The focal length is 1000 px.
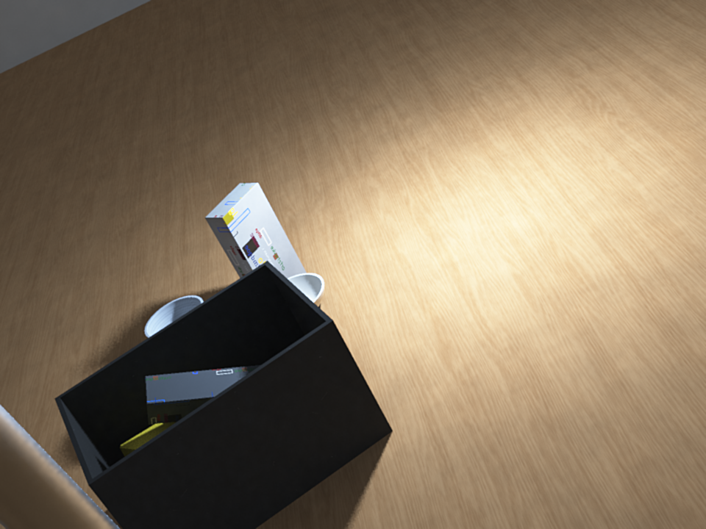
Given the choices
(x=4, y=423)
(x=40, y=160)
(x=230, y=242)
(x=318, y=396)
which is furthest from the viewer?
(x=40, y=160)

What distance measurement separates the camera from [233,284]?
1.218 meters

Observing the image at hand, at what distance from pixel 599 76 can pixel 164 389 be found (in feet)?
3.033

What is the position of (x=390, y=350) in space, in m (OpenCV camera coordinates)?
(0.047, 0.110, 1.274)

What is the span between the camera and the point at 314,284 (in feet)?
4.749

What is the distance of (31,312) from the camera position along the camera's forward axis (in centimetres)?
181.4

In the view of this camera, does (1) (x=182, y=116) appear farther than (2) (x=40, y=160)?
No

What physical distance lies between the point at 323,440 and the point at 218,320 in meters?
0.216

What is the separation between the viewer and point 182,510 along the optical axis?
3.477 ft

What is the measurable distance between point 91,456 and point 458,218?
63.8cm

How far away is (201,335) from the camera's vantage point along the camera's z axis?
4.004 ft

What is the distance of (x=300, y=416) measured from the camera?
108.6cm

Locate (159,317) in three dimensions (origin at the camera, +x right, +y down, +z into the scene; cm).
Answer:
(-26.9, 7.3, 138.5)

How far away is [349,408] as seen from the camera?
111.0 cm

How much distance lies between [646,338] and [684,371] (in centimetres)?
7.3

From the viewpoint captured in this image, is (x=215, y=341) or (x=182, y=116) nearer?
(x=215, y=341)

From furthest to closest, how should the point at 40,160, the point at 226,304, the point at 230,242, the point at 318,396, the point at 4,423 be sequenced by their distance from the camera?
the point at 40,160, the point at 230,242, the point at 226,304, the point at 318,396, the point at 4,423

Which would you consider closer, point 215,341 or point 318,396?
point 318,396

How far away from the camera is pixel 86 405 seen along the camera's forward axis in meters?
1.186

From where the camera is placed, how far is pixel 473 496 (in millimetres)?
1015

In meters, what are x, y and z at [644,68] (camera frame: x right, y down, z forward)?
(0.469, -0.316, 1.607)

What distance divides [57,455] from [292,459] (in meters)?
0.458

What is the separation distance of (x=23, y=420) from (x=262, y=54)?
1.270 metres
